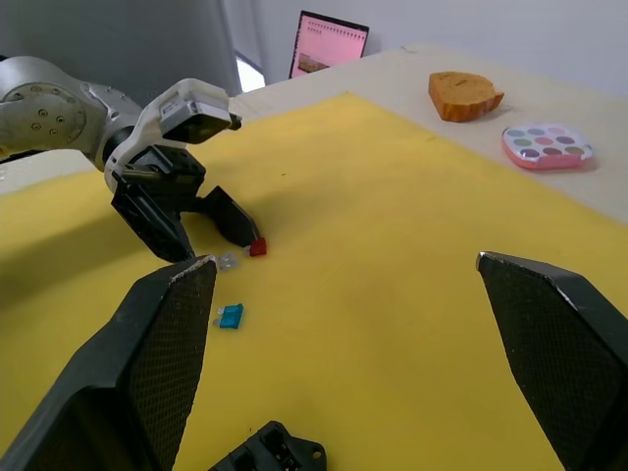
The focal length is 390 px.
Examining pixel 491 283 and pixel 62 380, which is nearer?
pixel 62 380

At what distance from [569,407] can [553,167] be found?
373mm

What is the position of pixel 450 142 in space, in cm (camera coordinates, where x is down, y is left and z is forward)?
(-9.5, -14.6, 41.3)

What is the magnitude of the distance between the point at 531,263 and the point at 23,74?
330 millimetres

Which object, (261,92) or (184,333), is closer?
(184,333)

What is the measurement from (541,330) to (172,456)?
2.95 inches

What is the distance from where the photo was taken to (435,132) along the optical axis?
433mm

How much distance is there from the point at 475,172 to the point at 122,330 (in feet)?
1.186

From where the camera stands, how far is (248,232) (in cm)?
31.3

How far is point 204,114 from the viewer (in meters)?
0.255

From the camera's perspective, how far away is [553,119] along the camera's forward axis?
45.2 cm

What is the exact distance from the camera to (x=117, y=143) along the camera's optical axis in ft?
0.975

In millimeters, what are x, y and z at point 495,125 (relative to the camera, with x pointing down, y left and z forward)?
(-127, -215, 458)

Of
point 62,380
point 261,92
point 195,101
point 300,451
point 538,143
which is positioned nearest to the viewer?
point 62,380

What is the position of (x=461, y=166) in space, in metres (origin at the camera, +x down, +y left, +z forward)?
(-0.064, -0.143, 0.375)

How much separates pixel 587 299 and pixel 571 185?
1.141 feet

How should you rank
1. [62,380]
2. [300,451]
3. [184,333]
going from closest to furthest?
[62,380], [184,333], [300,451]

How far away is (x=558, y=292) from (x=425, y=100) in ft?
1.651

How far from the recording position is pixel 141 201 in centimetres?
26.5

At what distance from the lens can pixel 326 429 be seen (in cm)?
19.4

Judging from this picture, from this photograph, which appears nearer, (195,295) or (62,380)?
(62,380)

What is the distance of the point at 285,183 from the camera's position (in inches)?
14.85

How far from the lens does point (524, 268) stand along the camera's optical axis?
0.081 meters
